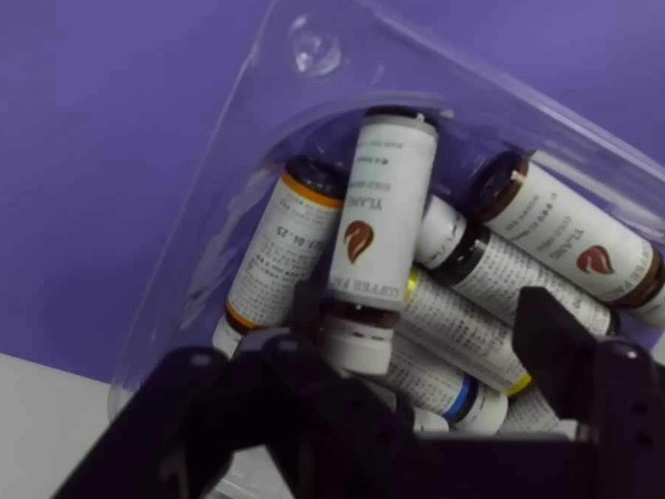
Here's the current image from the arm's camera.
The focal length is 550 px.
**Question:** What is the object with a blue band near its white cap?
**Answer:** A small labelled bottle

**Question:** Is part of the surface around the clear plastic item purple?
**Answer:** Yes, much of the surface around it is purple.

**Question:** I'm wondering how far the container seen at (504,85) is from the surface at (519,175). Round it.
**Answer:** 3 cm

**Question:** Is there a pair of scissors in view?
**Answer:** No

